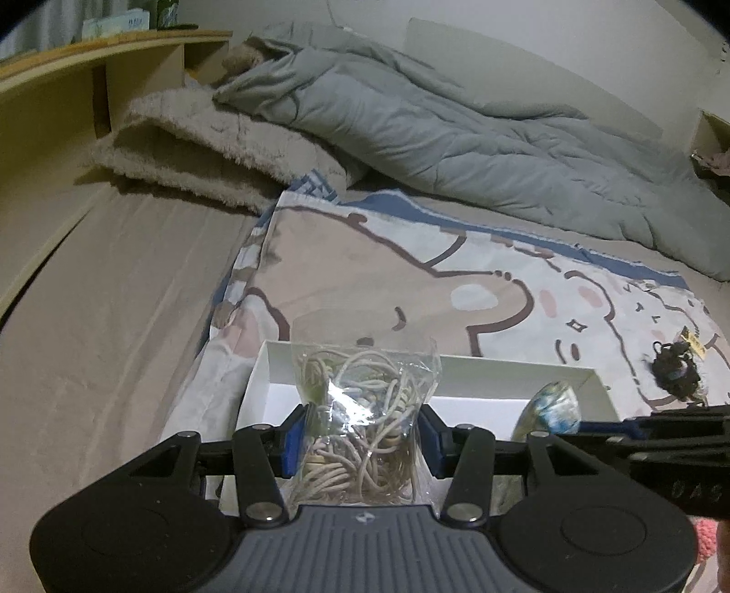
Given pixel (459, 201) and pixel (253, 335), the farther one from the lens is pixel (459, 201).
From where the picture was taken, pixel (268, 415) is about 26 cm away.
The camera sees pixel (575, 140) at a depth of 75 cm.
